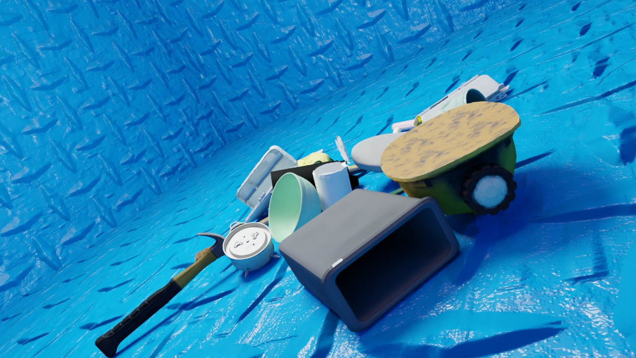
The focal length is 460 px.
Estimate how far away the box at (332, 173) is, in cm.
98.7
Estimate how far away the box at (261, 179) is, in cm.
121.9
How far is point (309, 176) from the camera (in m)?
1.035
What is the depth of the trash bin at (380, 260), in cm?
68.5
